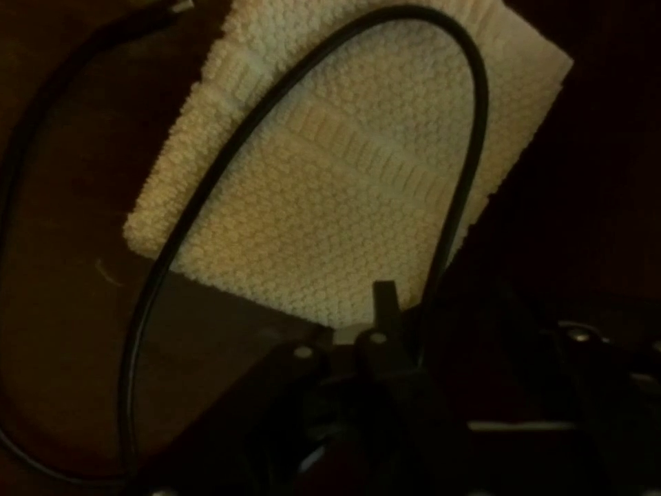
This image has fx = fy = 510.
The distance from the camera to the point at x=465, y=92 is 182 millimetres.
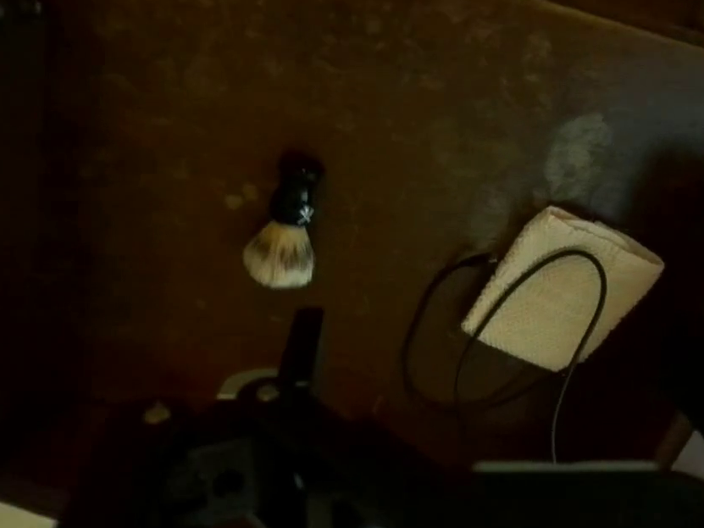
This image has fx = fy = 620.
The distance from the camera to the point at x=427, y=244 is 530 millimetres.
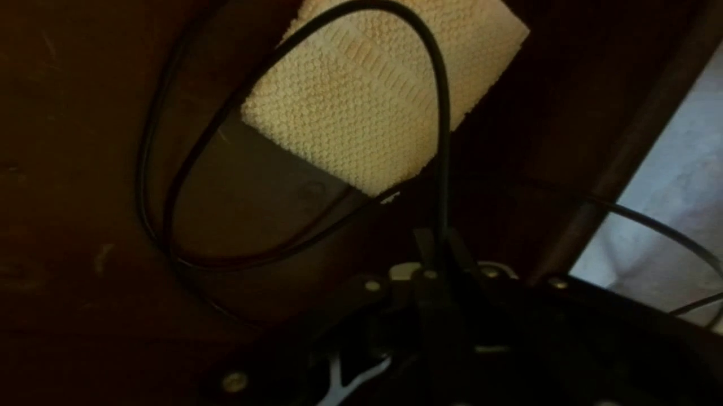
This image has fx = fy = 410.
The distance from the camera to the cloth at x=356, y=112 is 242 millimetres.
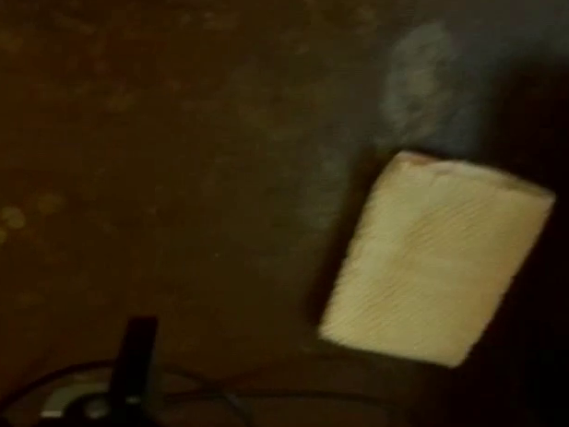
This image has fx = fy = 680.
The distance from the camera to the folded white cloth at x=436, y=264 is 469 millimetres.
